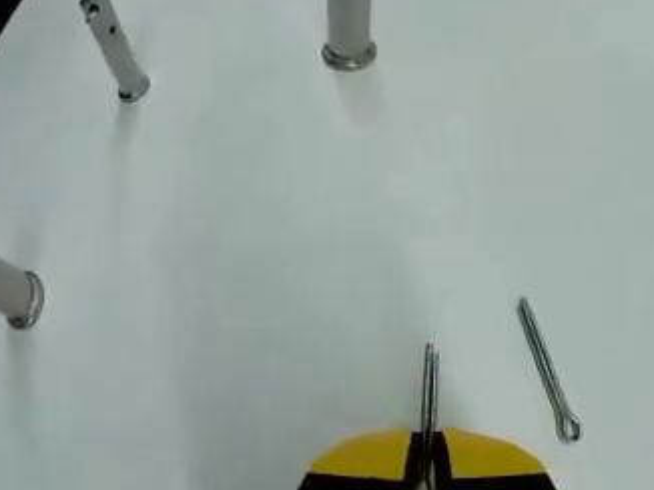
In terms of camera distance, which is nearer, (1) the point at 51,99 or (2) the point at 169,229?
(2) the point at 169,229

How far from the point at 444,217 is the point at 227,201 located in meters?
0.084

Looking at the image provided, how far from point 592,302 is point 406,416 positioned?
8.0 centimetres

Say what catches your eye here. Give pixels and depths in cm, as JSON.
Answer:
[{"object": "loose pin", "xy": [548, 370], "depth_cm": 12.4}, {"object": "cotter pin", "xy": [428, 392], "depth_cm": 12.6}]

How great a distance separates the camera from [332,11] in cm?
17.0

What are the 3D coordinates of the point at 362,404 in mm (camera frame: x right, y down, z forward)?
(10, 50, 127)

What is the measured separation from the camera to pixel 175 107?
0.193 m

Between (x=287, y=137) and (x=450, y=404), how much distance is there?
0.123 m

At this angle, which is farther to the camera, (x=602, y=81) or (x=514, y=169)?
(x=602, y=81)

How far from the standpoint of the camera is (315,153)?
17.1 cm

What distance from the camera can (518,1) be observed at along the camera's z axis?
0.714ft

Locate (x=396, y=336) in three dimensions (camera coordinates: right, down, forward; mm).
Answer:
(22, 30, 136)

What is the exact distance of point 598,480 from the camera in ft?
0.344

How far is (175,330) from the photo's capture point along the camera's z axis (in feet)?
0.471

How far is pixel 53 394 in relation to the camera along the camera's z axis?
0.136 metres

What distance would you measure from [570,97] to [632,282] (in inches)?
3.92

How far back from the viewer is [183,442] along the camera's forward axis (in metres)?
0.126

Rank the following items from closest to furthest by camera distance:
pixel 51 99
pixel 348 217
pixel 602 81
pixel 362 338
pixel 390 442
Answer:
1. pixel 390 442
2. pixel 362 338
3. pixel 348 217
4. pixel 602 81
5. pixel 51 99
